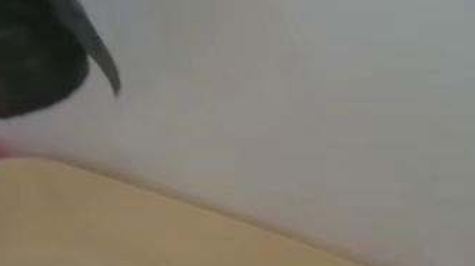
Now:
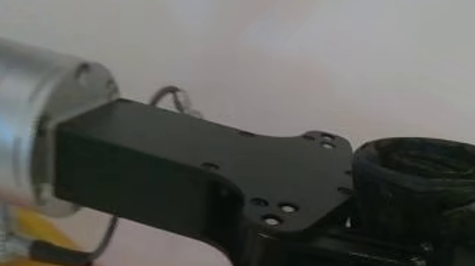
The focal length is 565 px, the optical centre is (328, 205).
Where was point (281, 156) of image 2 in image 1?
out of view
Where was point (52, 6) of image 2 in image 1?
out of view
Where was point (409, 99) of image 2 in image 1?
out of view
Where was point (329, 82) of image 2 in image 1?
out of view
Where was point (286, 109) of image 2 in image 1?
out of view
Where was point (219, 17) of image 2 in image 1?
out of view
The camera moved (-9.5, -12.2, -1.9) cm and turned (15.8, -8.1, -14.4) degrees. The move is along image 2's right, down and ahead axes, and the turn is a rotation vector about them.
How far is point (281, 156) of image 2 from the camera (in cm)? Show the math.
Match in image 1: out of view, so can't triangulate
Depth ≈ 19.2 cm
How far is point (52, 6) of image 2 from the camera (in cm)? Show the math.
Match in image 1: out of view, so can't triangulate
Depth ≈ 43.6 cm
